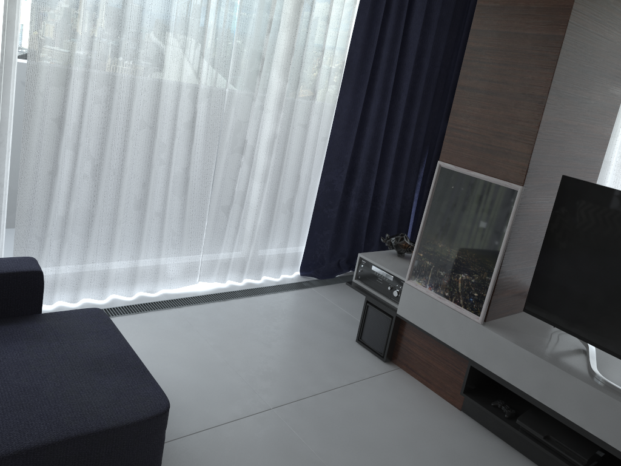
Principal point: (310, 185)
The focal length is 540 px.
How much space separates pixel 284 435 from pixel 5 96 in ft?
6.95

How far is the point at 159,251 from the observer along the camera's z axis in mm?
3312

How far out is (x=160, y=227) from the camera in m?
3.27

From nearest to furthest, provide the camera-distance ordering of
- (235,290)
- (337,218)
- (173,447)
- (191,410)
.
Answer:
(173,447) < (191,410) < (235,290) < (337,218)

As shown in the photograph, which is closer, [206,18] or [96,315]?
[96,315]

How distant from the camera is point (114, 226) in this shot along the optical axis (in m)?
3.08

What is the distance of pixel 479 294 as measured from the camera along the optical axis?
2.64m

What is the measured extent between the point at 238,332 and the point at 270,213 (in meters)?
0.94

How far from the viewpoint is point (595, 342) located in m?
2.40

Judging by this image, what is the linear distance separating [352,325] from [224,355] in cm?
96

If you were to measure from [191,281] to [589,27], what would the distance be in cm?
270

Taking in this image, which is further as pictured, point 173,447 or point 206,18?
point 206,18

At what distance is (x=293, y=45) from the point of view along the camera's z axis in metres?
3.47

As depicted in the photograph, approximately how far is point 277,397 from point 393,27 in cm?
274

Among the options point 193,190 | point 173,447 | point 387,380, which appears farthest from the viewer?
point 193,190

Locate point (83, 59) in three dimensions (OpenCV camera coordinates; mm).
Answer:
(-1167, -645, 2759)

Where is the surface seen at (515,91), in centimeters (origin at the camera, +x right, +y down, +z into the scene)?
(97, -44, 254)

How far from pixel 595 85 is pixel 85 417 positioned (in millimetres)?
2667

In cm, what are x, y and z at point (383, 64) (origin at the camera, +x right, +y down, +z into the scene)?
(55, -92, 405)

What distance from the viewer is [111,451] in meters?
1.79

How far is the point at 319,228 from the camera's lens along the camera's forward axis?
4.12m

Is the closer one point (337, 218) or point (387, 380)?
point (387, 380)

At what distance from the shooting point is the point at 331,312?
361cm
